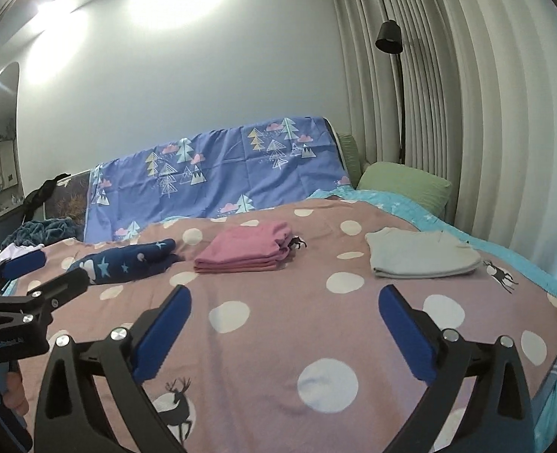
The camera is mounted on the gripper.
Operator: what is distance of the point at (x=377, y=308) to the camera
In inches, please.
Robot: ~11.9 in.
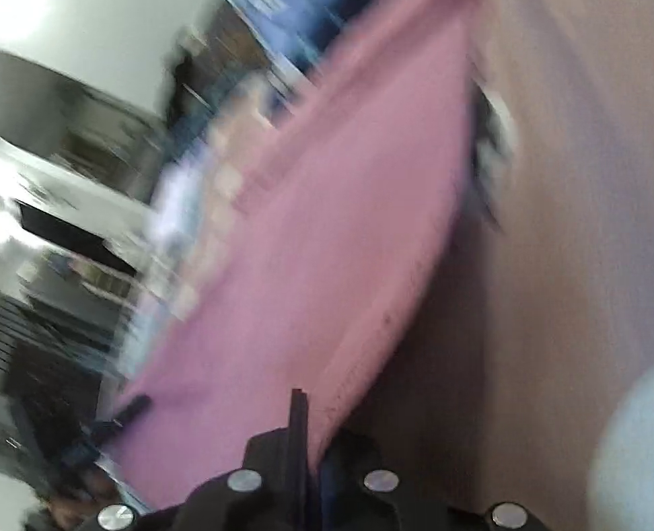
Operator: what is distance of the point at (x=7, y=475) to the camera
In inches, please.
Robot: ~142.4 in.
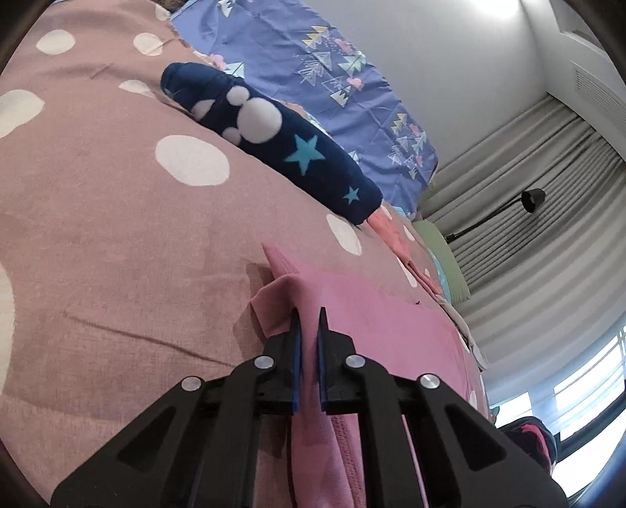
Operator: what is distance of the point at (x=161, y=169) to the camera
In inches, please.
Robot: ~5.3 in.
